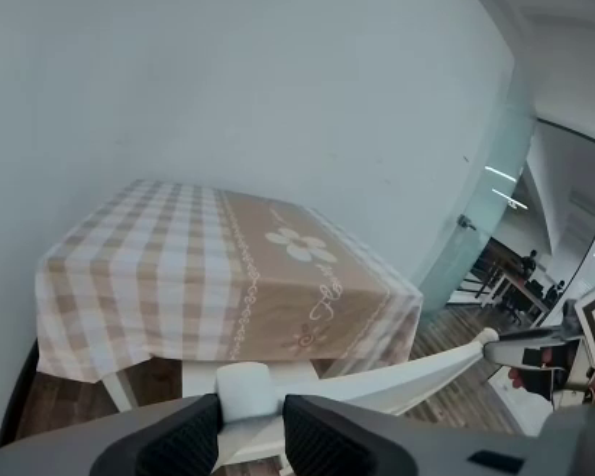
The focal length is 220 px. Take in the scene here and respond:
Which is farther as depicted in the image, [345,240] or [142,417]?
[345,240]

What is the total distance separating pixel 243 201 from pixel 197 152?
29.1cm

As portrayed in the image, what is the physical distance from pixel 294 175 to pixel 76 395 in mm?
1322

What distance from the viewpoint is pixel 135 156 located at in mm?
684

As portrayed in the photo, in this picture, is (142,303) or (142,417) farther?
(142,303)

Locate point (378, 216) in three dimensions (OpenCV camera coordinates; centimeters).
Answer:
(47.0, -13.4, 129.8)

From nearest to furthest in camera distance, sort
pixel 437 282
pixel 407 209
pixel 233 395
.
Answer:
pixel 233 395 → pixel 407 209 → pixel 437 282

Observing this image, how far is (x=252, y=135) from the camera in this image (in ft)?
2.795

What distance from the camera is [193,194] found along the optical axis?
0.647 meters

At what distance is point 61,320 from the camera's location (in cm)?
20.0

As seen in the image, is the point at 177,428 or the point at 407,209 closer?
the point at 177,428

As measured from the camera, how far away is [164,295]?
0.913 ft

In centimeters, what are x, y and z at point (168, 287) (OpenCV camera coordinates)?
(-18.6, 6.6, 27.5)

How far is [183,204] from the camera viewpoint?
1.763 ft

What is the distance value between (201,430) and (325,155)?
1069 millimetres

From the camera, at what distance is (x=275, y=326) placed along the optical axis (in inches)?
15.32

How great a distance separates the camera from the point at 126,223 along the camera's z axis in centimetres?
35.3

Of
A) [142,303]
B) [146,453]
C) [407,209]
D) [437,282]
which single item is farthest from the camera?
[437,282]

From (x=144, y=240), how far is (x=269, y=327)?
11.02 inches

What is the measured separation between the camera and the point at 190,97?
27.64 inches

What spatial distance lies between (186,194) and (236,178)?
0.294 meters

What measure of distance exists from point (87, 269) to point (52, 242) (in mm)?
838

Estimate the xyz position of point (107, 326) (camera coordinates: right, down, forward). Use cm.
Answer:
(-31.5, 13.5, 25.8)
